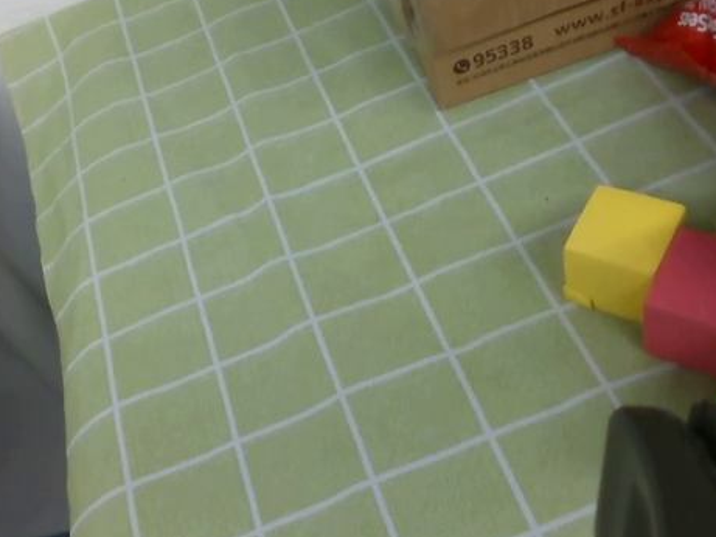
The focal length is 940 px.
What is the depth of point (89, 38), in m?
0.621
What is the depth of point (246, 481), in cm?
38.5
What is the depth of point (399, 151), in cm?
47.7
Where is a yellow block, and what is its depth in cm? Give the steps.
Position in the image: (618, 250)
Opposite edges: (593, 308), (639, 195)
Size in pixels = √((639 - 593)² + (308 - 195)²) = 122 px
Real size ≈ 5.0 cm
Depth = focal length · real size / size in pixels = 940 · 5.0 / 122 = 38.5 cm
